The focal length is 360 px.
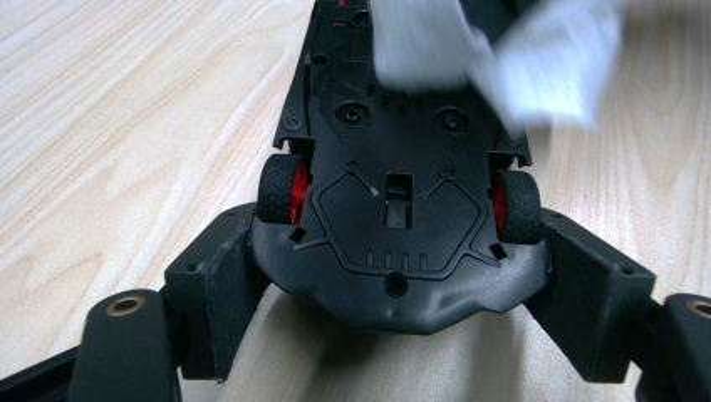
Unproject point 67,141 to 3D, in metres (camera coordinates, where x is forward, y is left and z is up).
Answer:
(0.144, 0.114, 0.024)

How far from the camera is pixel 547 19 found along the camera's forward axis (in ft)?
0.27

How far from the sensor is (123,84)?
0.16 metres

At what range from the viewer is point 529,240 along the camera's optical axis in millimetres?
75

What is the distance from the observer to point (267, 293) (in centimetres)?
10.8

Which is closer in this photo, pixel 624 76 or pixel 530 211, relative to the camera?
pixel 530 211

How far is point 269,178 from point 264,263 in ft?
0.06

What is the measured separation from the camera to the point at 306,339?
102 mm

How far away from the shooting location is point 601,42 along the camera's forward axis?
8.1cm

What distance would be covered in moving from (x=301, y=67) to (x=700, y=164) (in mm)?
143

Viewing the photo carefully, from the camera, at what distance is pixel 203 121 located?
147mm

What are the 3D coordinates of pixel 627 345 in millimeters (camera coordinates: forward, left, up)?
(62, -47, -25)

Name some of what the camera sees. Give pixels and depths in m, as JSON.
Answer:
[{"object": "black toy car", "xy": [394, 168], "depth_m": 0.078}, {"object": "wipe", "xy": [505, 57], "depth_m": 0.087}]

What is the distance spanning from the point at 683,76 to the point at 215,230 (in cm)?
19.3

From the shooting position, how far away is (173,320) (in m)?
0.06

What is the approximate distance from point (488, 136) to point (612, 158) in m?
0.08

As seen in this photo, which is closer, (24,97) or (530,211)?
(530,211)

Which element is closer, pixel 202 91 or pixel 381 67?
pixel 381 67
